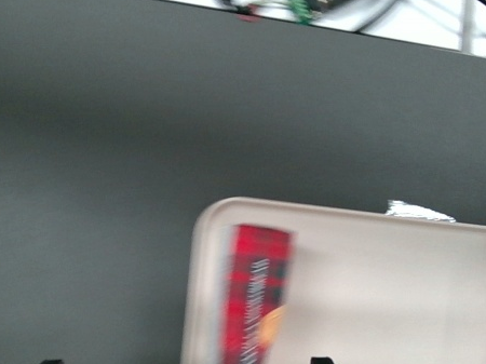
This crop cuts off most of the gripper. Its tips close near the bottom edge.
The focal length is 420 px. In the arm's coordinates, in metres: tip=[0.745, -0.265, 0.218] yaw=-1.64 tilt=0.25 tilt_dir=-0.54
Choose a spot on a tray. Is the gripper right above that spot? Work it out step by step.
Tray: pixel (418, 305)
Spot straight below the gripper: (173, 299)
Gap right in the image ≈ 0.230 m
Gap up in the image ≈ -0.010 m
Image right, in the arm's axes = (cos(yaw), sin(yaw)) = (cos(-1.64), sin(-1.64)) = (-0.069, -0.998)
Image up, in the arm's axes = (-sin(yaw), cos(yaw)) = (0.998, -0.069)
Move = gap right · image right + gap up · image up = 0.230 · (-0.069, -0.998) + (-0.010) · (0.998, -0.069) = (-0.026, -0.229) m
Target = tip + move = (0.745, -0.265) + (-0.026, -0.229) = (0.719, -0.494) m
Distance to move = √((-0.026)² + (-0.229)²) = 0.230 m
Lined up (within 0.02 m)? 0.230 ≥ 0.02, so no
